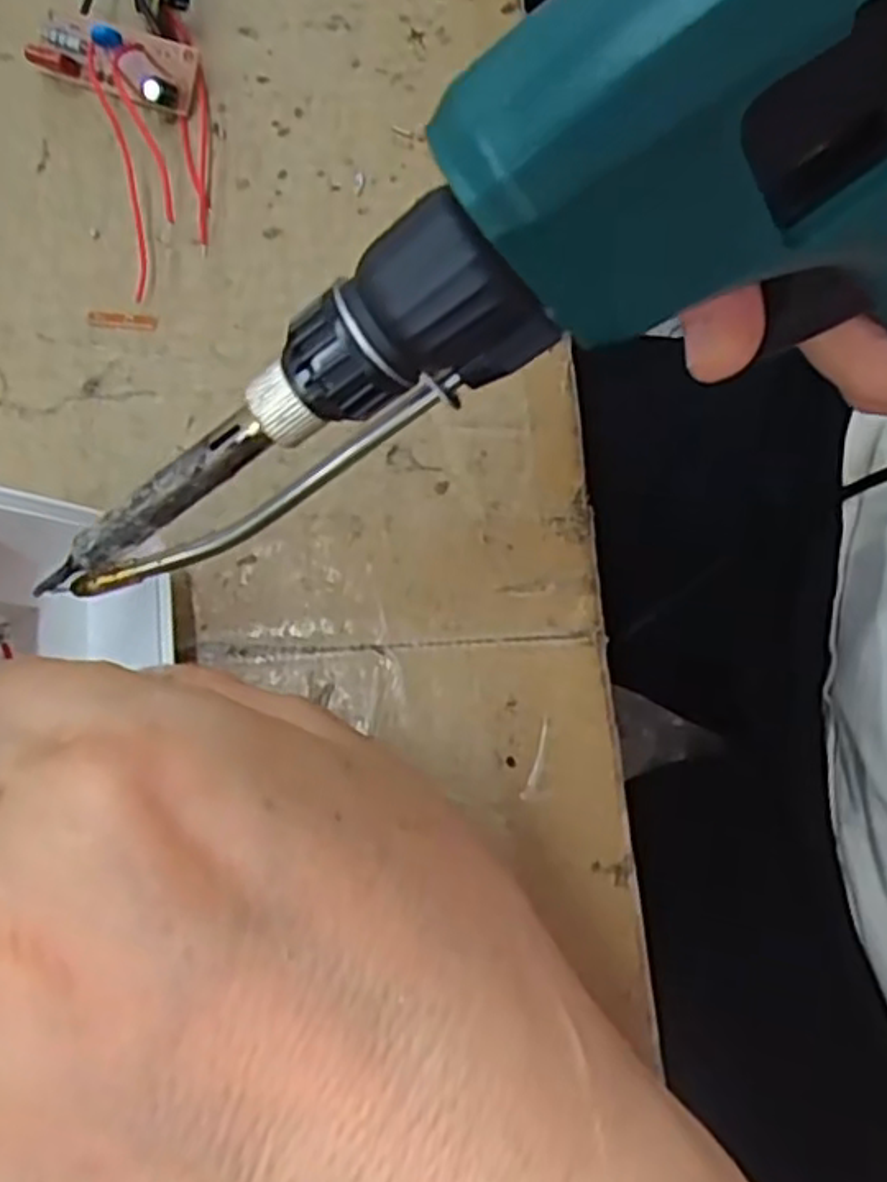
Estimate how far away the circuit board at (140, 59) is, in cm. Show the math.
Endpoints: (25, 45), (195, 96)
True size ≈ 4.5 cm
Size in the image = √((195 − 25)² + (96 − 45)²) = 177 px
Focal length ≈ 960 px
Distance from the camera = focal length × true size ÷ size in the image = 960 × 4.5 ÷ 177 = 24.4 cm
